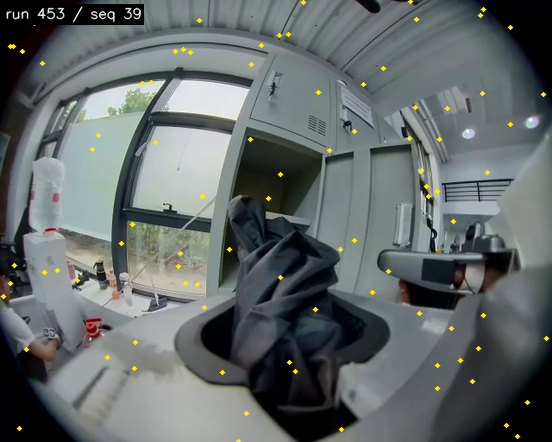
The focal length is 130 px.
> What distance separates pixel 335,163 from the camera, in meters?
0.347
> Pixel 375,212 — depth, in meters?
0.259
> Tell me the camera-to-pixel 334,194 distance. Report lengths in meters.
0.346
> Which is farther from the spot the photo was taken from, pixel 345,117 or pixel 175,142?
pixel 175,142
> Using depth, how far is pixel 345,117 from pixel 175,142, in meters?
1.199
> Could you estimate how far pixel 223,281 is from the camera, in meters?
0.315
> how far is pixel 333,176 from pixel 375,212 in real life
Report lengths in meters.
0.157
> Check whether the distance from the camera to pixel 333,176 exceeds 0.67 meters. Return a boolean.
false
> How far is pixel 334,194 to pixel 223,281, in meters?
0.386
